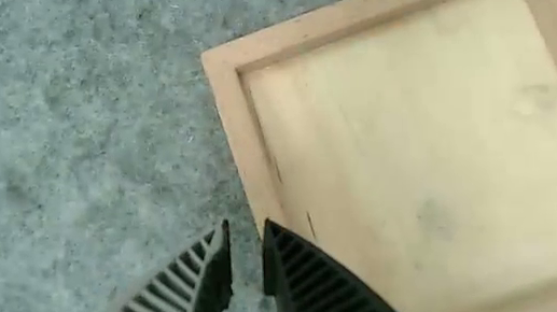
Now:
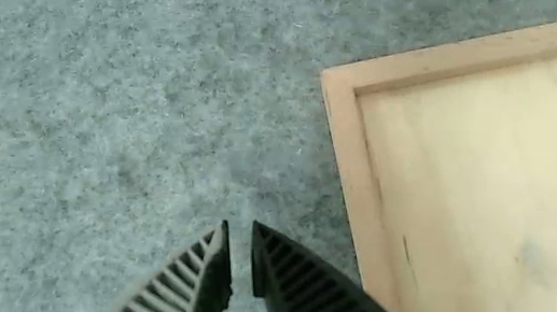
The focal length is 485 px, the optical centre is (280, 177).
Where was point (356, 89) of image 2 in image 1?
[237, 68]
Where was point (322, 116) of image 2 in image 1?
[210, 100]
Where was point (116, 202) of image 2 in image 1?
[11, 219]
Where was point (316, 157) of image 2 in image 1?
[207, 143]
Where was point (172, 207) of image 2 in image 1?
[68, 215]
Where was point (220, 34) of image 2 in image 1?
[95, 27]
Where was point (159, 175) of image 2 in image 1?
[52, 185]
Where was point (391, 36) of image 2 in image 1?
[270, 4]
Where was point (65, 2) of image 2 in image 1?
out of view
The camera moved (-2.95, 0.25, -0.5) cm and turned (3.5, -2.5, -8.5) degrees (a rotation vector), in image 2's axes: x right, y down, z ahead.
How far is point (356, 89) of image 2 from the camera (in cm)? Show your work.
Match in image 1: (237, 68)
Lens distortion: small
Without the rotation = (237, 68) rotated by (-3.5, 2.5, 8.5) degrees = (273, 95)
Shift in x = 273 - 356 = -83 px
Pixels from centre = 273 - 280 = -7 px
Depth = (focal length * move right - pixels from centre * move ahead) / shift = (485 * (-2.95) - (-7) * (-0.5)) / (-83) = (-1430.75 - 3.5) / (-83) = -1434.25 / (-83) = 17.3 cm
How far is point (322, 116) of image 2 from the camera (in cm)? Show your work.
Match in image 1: (210, 100)
Lens distortion: small
Without the rotation = (210, 100) rotated by (-3.5, 2.5, 8.5) degrees = (242, 123)
Shift in x = 242 - 322 = -80 px
Pixels from centre = 242 - 280 = -38 px
Depth = (focal length * move right - pixels from centre * move ahead) / shift = (485 * (-2.95) - (-38) * (-0.5)) / (-80) = (-1430.75 - 19) / (-80) = -1449.75 / (-80) = 18.1 cm
